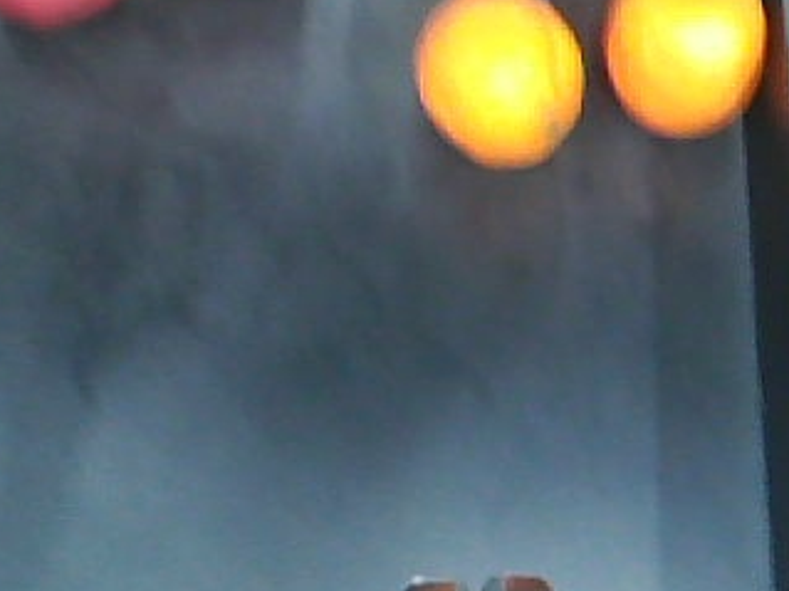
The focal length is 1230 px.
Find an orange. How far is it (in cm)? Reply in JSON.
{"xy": [500, 63], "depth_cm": 53.2}
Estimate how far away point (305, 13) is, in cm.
62.2
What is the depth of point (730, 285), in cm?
56.0
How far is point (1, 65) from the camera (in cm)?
59.9
